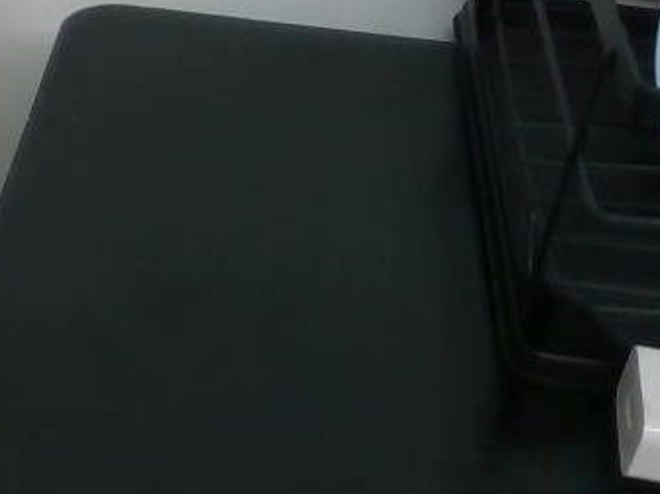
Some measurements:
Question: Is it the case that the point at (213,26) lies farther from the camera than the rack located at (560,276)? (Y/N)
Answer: Y

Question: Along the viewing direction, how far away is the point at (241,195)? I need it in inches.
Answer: 21.9 inches

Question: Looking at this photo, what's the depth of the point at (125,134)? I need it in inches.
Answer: 23.1 inches

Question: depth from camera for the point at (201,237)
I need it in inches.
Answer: 20.8 inches

